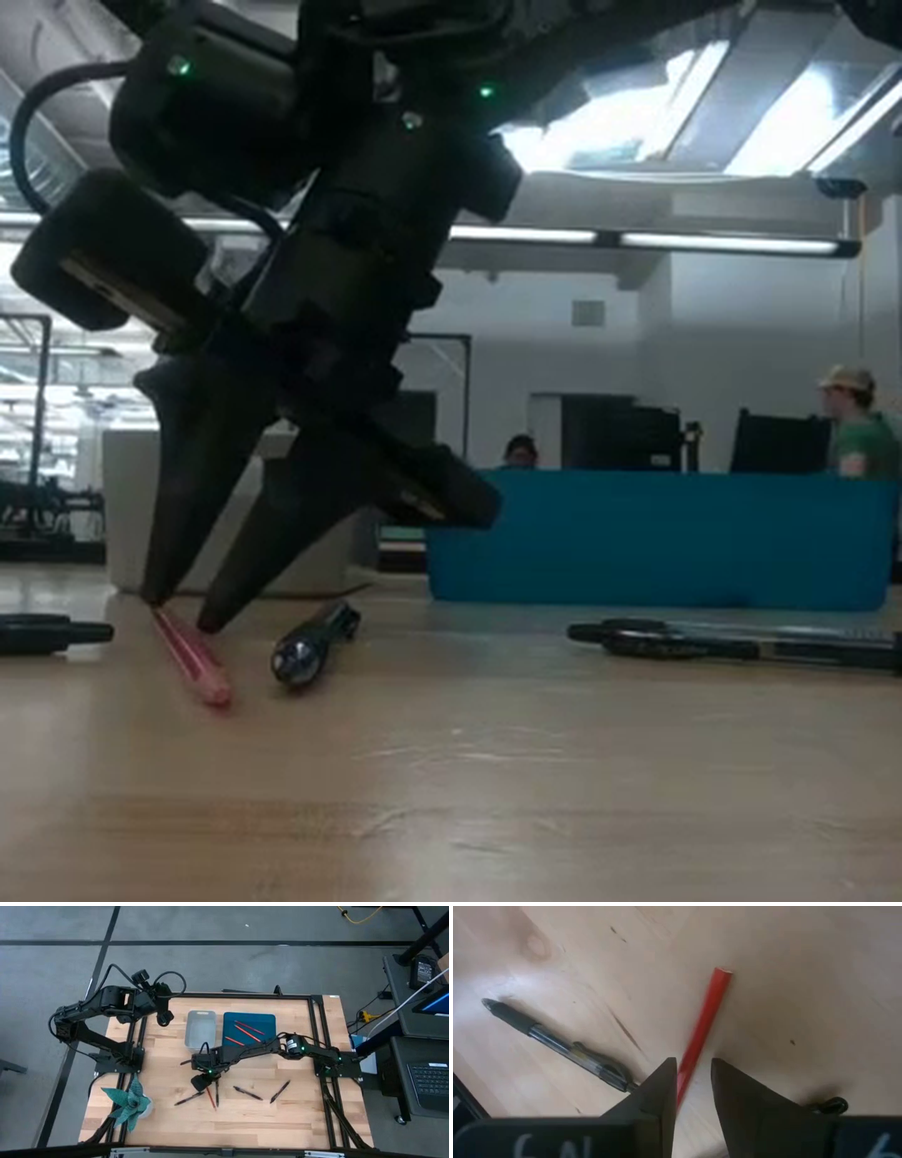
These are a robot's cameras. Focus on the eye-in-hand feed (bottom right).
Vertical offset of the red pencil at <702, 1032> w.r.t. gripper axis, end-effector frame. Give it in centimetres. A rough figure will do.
up 2 centimeters
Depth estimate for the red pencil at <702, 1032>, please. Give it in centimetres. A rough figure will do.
10 centimeters
